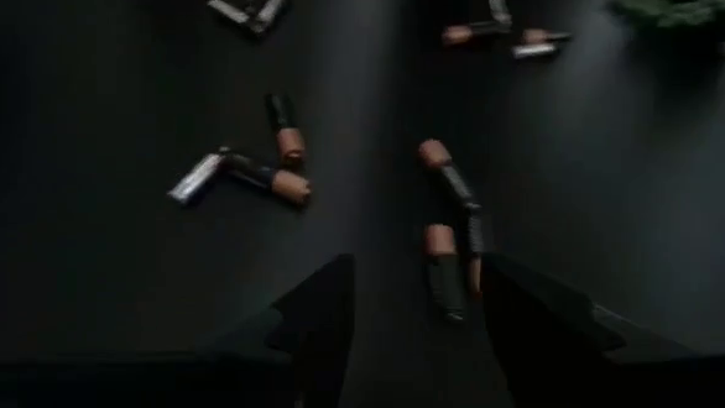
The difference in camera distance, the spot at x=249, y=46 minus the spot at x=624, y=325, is 22.4 centimeters.
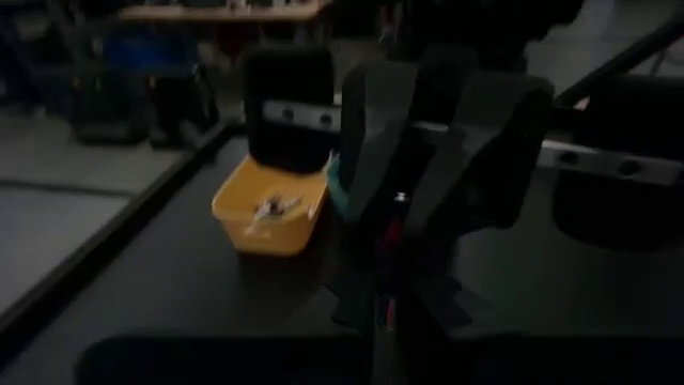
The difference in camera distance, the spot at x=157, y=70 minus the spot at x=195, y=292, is 190.3 centimeters.
